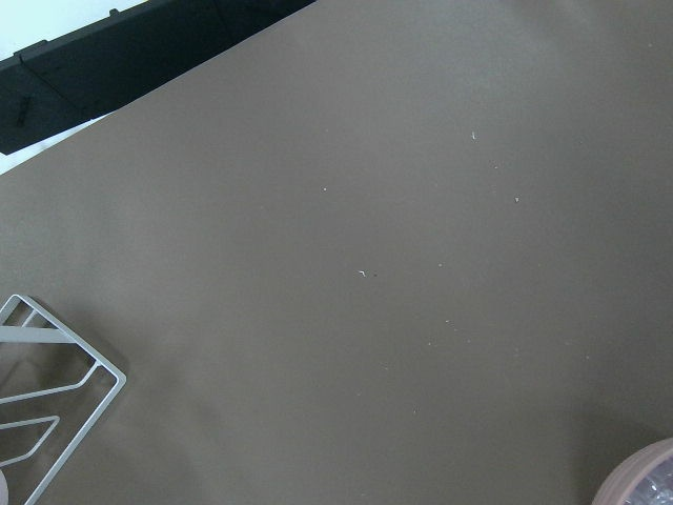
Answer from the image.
how far away is pixel x=19, y=345 from the camera in this shot
Report lengths in inches. Format: JSON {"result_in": 17.5}
Estimate the camera's range to pixel x=232, y=445. Report lengths in inches. Format: JSON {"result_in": 16.4}
Depth to pixel x=603, y=285, please. Report lengths in inches. Format: JSON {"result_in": 16.7}
So how far away from us is pixel x=615, y=396 in this picture? Report lengths in inches. Format: JSON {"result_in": 16.0}
How far is pixel x=506, y=67 from where the picture was taken? Report lengths in inches. Format: JSON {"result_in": 18.3}
Q: distance between pixel x=232, y=445 and pixel x=615, y=396? Report lengths in inches. Format: JSON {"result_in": 12.8}
What's the z-distance of pixel x=228, y=381 from the camera? Report lengths in inches. Format: JSON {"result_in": 16.8}
